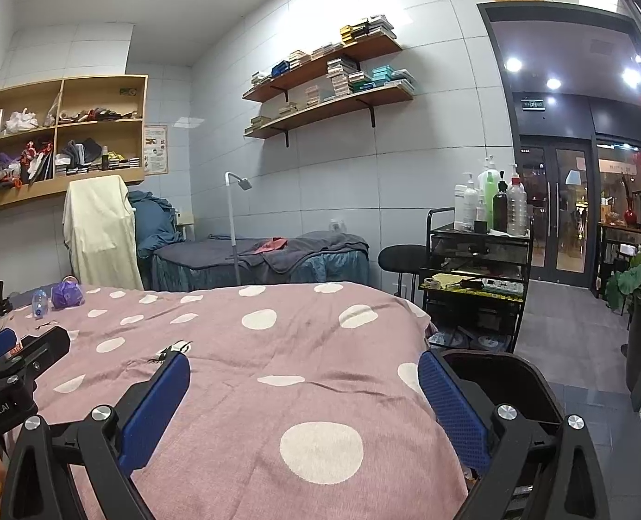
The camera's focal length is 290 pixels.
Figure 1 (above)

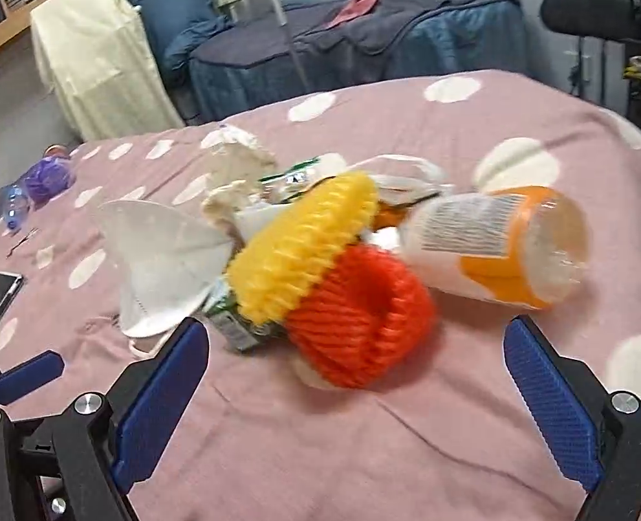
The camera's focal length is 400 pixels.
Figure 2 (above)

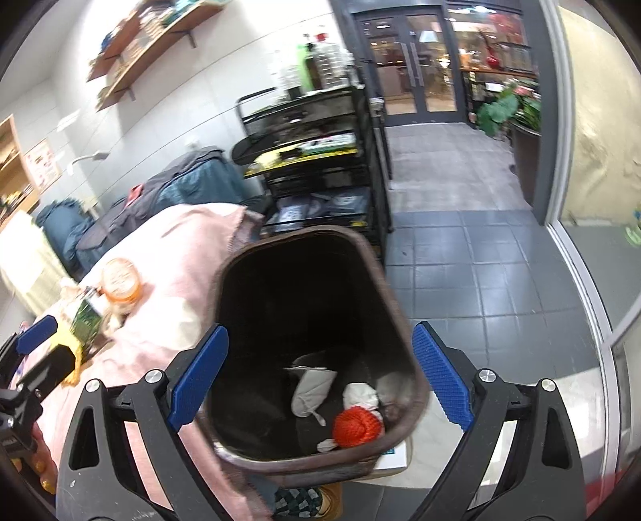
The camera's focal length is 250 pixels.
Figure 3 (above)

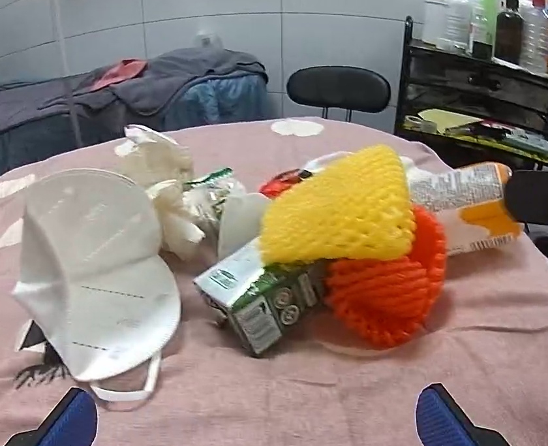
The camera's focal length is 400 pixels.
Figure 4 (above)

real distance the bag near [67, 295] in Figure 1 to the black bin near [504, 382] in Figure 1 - 1.271 m
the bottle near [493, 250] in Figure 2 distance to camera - 0.166 m
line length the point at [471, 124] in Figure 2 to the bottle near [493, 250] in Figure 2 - 0.212 m
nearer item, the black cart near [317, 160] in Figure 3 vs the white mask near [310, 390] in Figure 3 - the white mask
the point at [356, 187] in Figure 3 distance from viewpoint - 0.748 m
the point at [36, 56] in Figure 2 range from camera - 1.194 m
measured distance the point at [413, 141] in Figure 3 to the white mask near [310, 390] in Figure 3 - 3.261 m
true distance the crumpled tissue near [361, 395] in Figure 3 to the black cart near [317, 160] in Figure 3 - 0.542 m
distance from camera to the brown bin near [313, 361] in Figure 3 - 0.523 m
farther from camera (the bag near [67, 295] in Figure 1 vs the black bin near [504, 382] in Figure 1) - the bag
